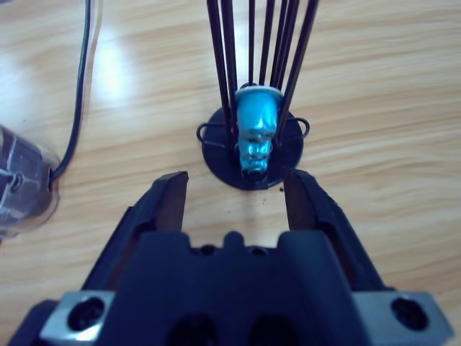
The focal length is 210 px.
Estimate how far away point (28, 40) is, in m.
0.304
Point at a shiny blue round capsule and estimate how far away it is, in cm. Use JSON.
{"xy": [256, 130], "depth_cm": 13.4}
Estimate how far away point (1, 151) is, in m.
0.173
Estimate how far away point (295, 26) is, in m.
0.290
